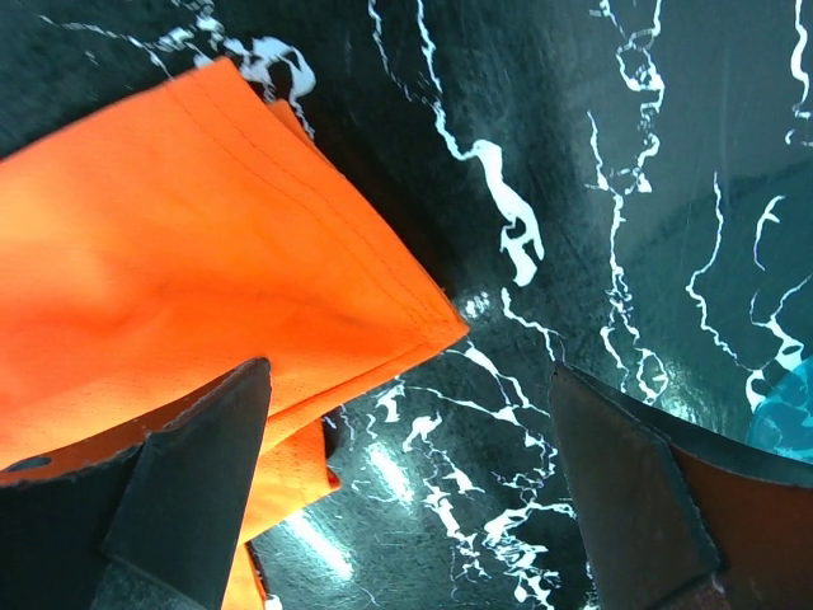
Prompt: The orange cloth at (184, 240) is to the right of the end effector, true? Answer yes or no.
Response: no

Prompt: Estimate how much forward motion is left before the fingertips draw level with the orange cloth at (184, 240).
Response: around 2.6 cm

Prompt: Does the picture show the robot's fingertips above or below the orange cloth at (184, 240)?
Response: below

